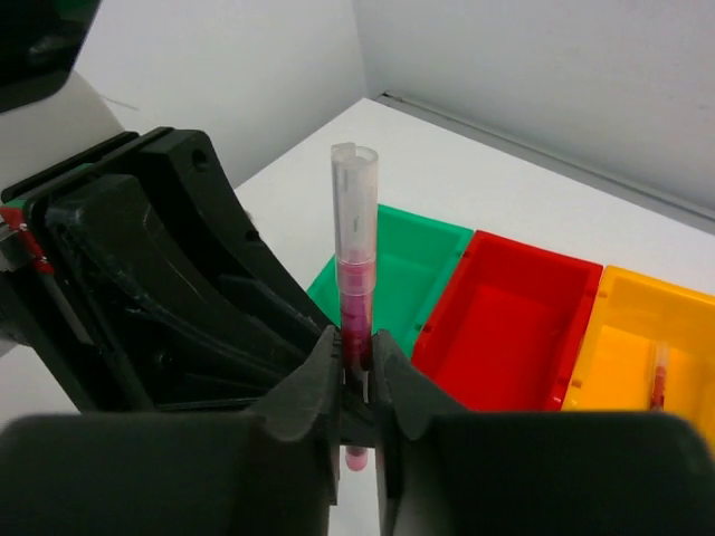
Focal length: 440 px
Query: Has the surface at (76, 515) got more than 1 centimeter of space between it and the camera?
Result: Yes.
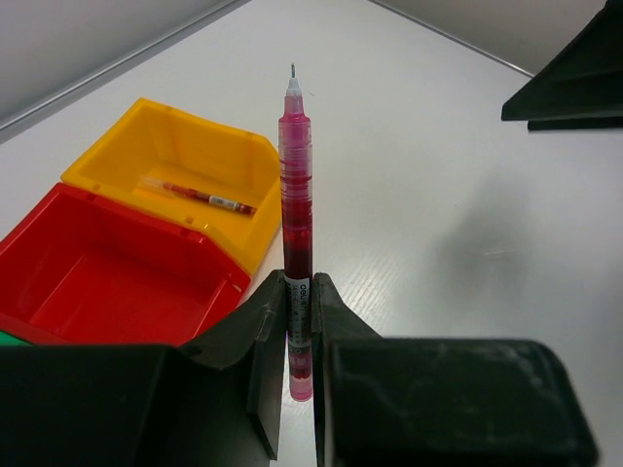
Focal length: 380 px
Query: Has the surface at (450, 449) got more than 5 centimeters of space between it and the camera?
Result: No.
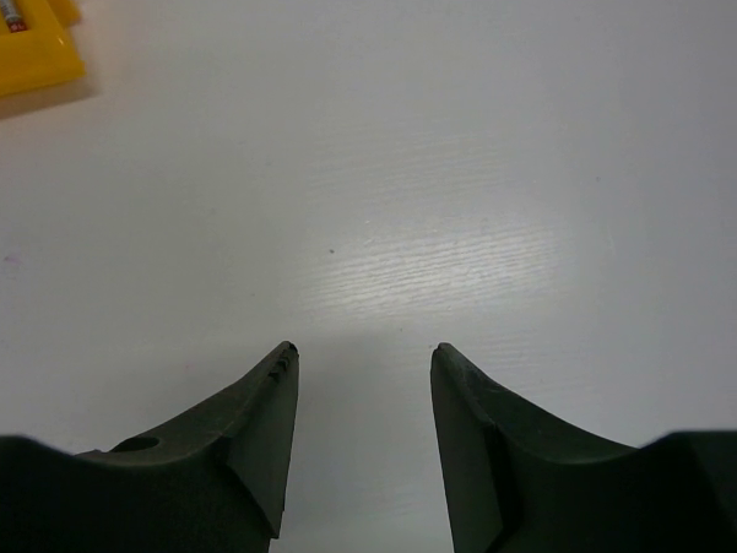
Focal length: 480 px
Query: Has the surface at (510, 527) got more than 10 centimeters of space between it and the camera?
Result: No.
